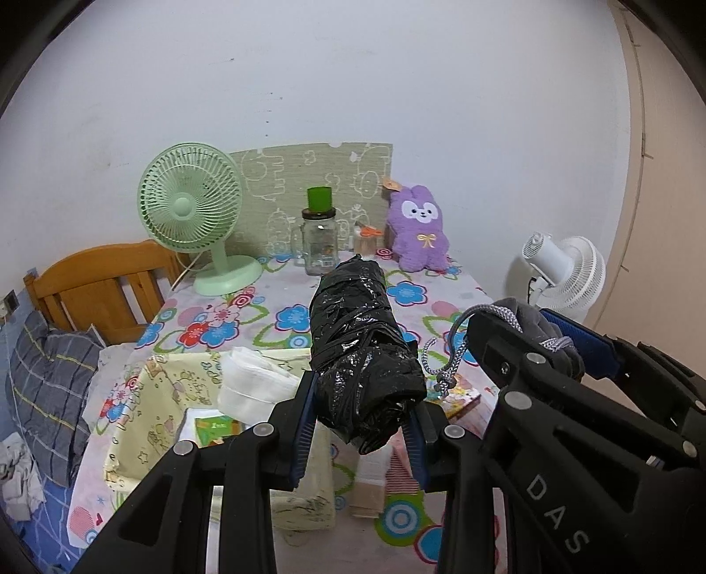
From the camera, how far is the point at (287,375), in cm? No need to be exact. 24 cm.
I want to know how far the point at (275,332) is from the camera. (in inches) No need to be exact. It's roughly 17 in from the lens.
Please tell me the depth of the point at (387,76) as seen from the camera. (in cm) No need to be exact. The depth is 47 cm.
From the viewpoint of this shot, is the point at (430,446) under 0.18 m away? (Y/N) Y
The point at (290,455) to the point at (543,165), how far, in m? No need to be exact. They're about 0.97 m apart.
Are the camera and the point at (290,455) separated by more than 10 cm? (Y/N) N
